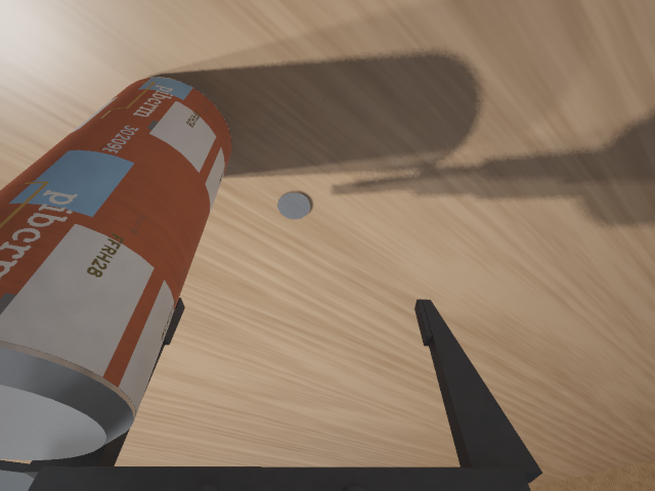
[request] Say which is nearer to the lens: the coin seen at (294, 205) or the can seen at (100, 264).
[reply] can
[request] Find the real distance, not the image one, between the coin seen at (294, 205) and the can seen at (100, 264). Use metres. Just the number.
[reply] 0.127
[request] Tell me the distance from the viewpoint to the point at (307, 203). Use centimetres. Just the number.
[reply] 19.3
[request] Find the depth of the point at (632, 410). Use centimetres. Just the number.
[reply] 44.2
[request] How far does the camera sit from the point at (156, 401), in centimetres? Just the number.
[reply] 36.9
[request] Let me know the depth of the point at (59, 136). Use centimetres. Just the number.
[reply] 16.3
